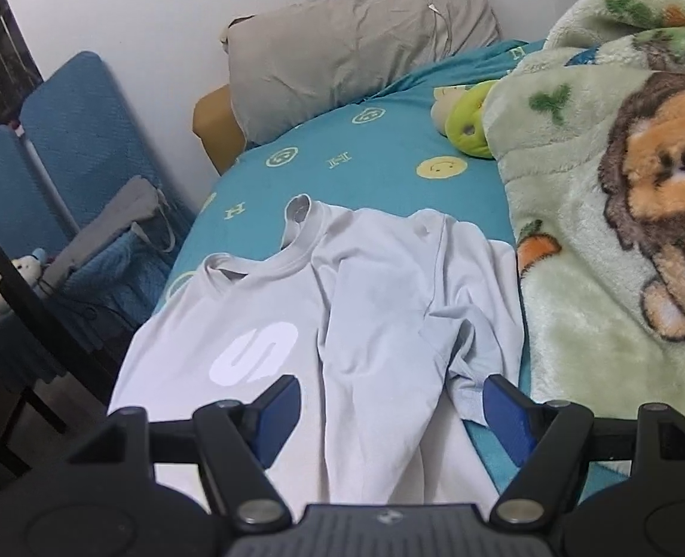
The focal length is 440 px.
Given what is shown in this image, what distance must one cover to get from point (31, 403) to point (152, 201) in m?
0.873

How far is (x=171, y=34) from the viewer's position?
1072mm

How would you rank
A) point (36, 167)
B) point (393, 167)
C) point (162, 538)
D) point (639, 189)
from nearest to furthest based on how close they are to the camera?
point (162, 538) → point (639, 189) → point (393, 167) → point (36, 167)

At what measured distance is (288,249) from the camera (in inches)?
18.58

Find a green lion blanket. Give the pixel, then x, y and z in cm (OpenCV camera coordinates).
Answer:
(684, 217), at (18.5, -3.4, 18.7)

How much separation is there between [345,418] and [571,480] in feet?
0.785

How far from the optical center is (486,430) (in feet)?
0.828

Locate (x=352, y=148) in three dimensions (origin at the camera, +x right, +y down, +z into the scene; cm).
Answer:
(1.6, -22.8, 75.8)

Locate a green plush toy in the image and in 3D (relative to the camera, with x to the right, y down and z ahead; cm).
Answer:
[464, 126], at (16.1, -20.6, 55.7)

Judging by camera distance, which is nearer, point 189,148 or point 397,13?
point 397,13

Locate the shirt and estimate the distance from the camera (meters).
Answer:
(360, 313), 0.362 meters

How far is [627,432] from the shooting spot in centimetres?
7.7

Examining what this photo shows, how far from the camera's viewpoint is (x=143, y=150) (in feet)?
4.009

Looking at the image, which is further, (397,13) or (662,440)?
(397,13)

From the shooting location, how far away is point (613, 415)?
195mm

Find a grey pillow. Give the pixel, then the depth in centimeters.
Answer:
[355, 57], 93.4 centimeters

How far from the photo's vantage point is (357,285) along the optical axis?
390 mm

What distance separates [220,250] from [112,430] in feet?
1.974

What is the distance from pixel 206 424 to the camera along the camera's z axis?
0.289 ft

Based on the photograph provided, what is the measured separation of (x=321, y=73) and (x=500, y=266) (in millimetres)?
790

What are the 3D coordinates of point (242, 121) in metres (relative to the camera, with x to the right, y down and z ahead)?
(-0.258, -0.393, 1.055)
